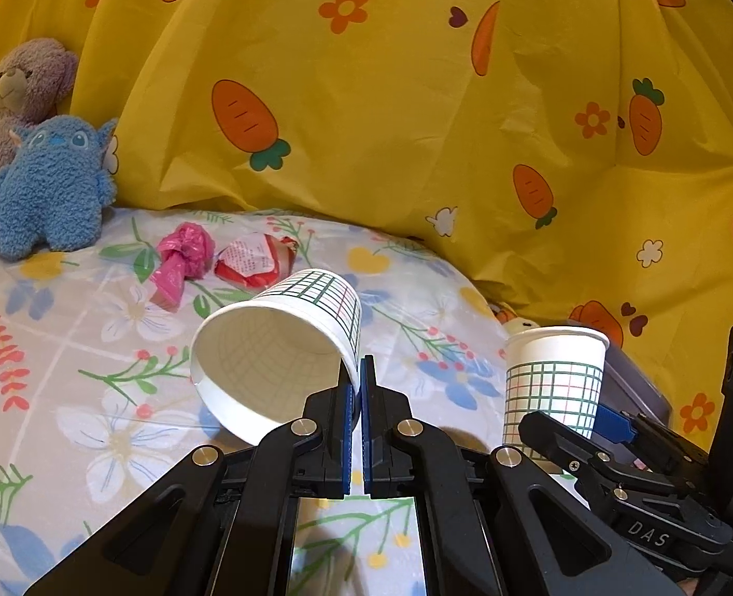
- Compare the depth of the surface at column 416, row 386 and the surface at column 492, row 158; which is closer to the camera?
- the surface at column 416, row 386
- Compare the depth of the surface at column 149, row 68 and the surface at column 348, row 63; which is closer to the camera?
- the surface at column 149, row 68
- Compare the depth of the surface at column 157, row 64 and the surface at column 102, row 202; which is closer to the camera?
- the surface at column 157, row 64
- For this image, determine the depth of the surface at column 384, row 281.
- 42.7 cm
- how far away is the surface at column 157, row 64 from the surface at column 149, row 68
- 1.4 cm
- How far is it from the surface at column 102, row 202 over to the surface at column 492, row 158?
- 62.3 cm
